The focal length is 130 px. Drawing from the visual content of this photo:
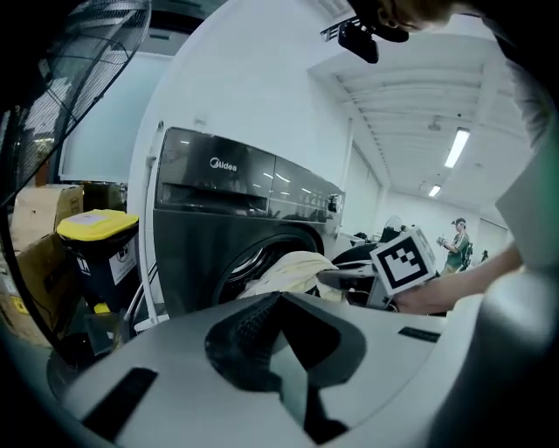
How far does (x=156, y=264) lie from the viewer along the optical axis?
18.2 centimetres

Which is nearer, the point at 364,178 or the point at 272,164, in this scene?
the point at 272,164

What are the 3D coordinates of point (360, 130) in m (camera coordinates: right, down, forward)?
(1.565, -1.820, 1.937)

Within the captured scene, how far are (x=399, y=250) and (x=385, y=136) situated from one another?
3380 millimetres

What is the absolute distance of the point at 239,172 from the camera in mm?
225

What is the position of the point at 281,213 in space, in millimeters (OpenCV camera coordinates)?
(9, -29, 300)

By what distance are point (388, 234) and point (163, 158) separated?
321.7cm

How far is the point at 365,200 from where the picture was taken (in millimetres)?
3291

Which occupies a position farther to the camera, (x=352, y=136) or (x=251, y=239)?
(x=352, y=136)

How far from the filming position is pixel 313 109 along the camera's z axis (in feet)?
3.906

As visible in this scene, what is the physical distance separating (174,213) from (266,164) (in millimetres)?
192

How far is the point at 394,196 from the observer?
425.7 centimetres

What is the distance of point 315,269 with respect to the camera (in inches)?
9.84

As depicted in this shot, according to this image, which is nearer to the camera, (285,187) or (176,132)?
(176,132)

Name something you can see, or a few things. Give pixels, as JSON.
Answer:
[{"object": "cream cloth", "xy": [293, 270]}]

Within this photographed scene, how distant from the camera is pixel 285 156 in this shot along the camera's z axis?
3.816 feet

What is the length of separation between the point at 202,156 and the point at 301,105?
1521 millimetres

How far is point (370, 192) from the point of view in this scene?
3.476 meters
